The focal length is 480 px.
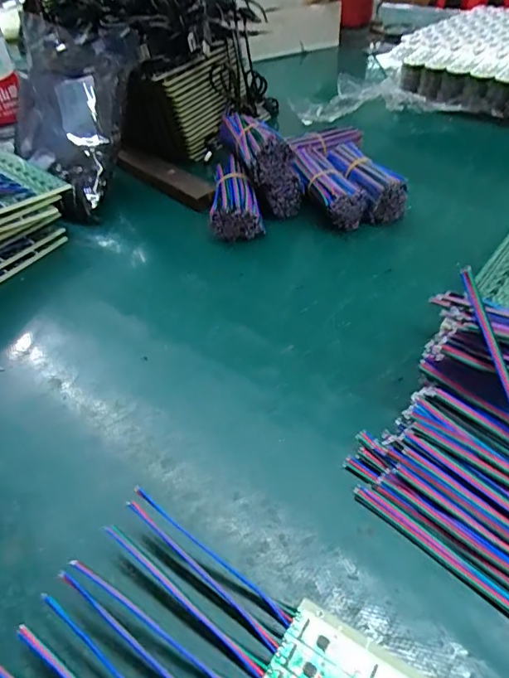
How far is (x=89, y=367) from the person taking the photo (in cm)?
34.2

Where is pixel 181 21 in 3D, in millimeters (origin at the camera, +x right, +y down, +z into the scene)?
(-73, -318, 478)

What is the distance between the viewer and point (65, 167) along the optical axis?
1.596 ft

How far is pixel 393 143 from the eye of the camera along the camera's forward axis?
25.11 inches

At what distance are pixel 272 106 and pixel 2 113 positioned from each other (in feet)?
1.104

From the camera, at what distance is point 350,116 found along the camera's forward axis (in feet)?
2.106

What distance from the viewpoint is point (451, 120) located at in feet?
2.047

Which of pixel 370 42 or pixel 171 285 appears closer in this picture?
pixel 171 285

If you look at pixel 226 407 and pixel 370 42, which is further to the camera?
pixel 370 42

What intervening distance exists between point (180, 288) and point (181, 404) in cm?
12.3

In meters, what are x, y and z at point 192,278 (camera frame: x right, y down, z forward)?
(-0.053, -0.052, 0.409)

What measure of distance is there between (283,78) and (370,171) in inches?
19.07

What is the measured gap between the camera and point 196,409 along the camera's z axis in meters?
0.314

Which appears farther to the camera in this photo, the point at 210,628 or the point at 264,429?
the point at 264,429

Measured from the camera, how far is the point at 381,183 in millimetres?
421

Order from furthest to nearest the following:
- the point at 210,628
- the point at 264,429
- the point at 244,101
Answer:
the point at 244,101, the point at 264,429, the point at 210,628

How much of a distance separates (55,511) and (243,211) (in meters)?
0.283

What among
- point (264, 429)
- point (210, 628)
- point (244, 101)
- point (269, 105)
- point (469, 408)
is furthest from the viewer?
point (269, 105)

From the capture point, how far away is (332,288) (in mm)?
388

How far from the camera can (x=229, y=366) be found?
1.111 feet

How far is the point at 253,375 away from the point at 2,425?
0.551 feet

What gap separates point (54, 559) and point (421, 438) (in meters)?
0.204

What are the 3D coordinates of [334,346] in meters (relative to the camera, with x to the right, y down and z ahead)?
(0.058, 0.005, 0.343)
